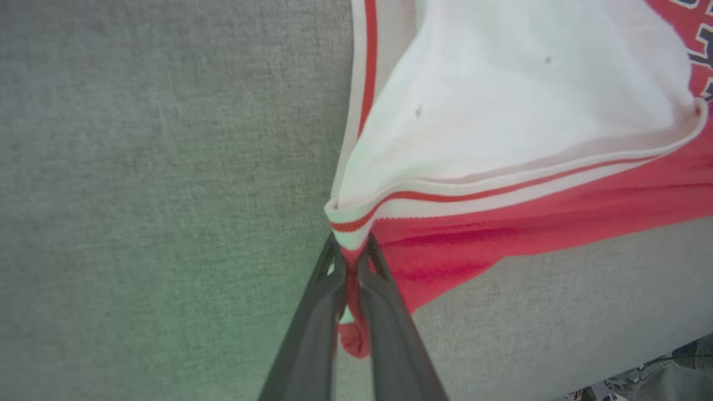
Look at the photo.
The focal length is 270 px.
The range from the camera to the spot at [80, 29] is 0.076 m.
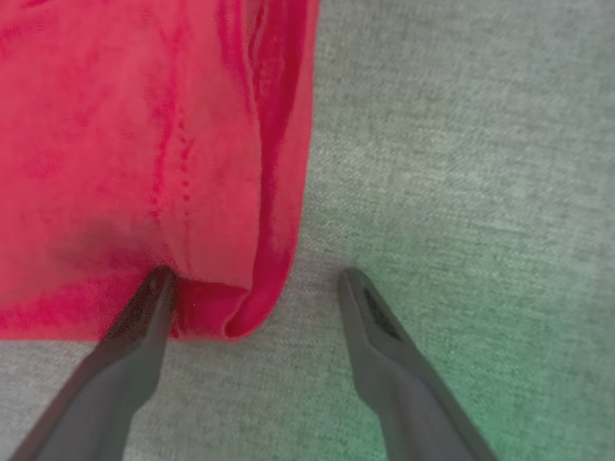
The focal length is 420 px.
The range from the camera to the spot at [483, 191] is 0.096 m.
